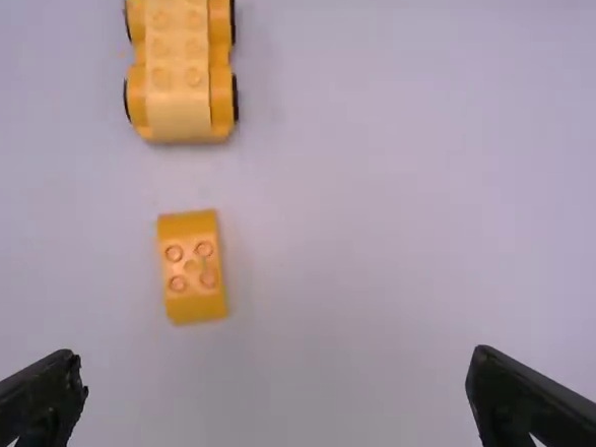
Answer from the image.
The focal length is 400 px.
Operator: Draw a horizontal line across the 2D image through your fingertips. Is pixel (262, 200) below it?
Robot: No
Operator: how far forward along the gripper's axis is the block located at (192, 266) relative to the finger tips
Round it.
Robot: 0.11 m
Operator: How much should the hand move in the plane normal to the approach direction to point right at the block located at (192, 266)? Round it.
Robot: Left by 0.04 m and down by 0.04 m
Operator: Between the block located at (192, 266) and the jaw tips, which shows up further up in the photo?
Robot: The block located at (192, 266)
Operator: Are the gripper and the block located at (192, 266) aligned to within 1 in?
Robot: No
